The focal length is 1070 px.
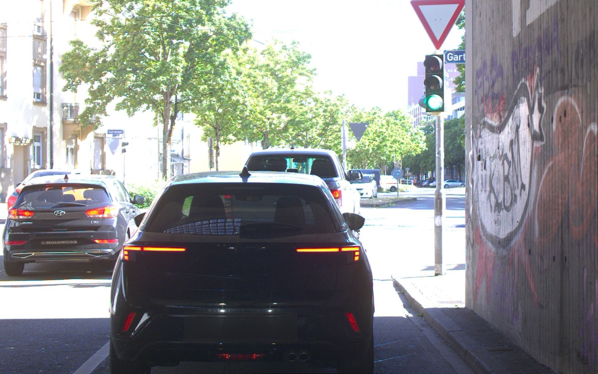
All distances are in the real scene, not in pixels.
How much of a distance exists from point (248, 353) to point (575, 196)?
2.56m

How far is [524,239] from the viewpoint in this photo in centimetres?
895

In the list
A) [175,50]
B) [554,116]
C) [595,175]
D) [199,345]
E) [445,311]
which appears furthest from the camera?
[175,50]

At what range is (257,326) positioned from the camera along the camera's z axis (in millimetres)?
6501

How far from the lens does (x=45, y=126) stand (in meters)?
54.7

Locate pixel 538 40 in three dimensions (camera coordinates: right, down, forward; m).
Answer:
(1.91, -1.12, 8.46)

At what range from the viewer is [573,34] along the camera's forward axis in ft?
23.8

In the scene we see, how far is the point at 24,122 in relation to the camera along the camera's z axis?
5244 cm

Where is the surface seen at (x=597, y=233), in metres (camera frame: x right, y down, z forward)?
(1.91, 0.32, 6.76)

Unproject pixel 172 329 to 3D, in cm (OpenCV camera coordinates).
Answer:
(-76, 89, 652)

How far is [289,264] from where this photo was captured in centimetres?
660

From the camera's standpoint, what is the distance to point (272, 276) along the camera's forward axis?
21.4ft

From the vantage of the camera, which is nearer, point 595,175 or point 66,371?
point 595,175

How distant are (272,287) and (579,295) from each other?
2.18 meters

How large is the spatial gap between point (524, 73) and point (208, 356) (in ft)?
13.3

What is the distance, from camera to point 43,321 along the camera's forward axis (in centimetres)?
1092

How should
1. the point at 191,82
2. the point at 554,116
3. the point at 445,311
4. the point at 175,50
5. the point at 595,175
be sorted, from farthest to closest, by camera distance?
1. the point at 175,50
2. the point at 191,82
3. the point at 445,311
4. the point at 554,116
5. the point at 595,175

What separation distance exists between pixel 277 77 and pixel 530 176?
178ft

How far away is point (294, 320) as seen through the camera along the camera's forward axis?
6.50 m

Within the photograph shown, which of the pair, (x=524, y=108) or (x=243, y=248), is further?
(x=524, y=108)

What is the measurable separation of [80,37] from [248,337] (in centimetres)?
5441

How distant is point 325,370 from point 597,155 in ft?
7.19

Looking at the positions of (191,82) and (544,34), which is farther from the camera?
(191,82)
